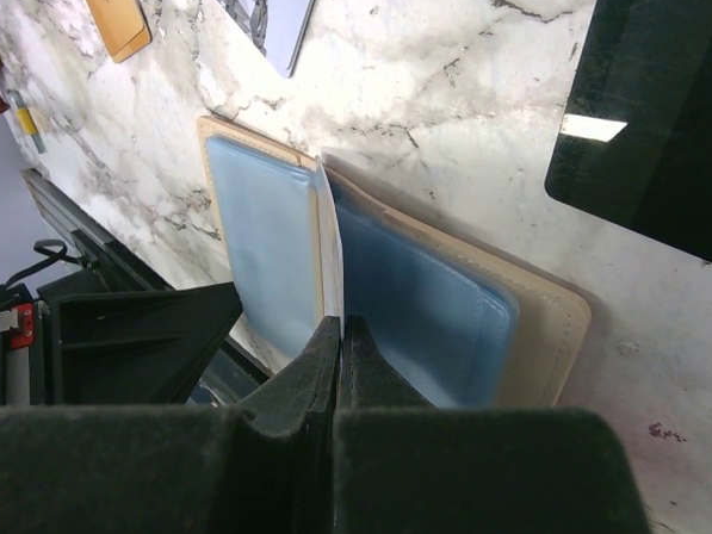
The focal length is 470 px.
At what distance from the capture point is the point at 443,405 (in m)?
0.147

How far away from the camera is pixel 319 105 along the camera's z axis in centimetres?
14.0

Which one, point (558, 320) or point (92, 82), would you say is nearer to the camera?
point (558, 320)

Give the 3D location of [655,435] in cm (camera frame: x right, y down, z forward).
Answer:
(6.9, 3.9, 10.5)

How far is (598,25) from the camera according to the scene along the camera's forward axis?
7.7cm

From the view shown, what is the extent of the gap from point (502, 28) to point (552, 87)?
0.051 feet

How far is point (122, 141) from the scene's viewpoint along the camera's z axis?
28.5 centimetres

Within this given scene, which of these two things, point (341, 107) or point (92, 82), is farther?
point (92, 82)

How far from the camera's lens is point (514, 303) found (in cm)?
11.3

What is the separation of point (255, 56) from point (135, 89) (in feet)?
0.386

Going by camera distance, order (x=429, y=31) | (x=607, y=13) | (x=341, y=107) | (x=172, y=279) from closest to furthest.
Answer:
(x=607, y=13) < (x=429, y=31) < (x=341, y=107) < (x=172, y=279)

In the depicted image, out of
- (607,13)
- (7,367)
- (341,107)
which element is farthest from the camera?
(7,367)

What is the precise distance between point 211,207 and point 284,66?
0.352 feet

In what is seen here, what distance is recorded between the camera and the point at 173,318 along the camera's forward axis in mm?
216

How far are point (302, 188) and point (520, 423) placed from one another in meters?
0.133

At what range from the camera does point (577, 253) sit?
99mm

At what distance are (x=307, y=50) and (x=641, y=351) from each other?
0.115m

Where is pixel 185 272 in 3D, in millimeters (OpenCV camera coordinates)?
(-111, 3, 306)

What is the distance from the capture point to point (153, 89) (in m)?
0.221

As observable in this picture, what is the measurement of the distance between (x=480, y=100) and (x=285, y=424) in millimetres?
77

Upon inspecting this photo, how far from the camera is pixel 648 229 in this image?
86mm

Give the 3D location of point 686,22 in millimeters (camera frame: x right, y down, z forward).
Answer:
(50, -37, 69)
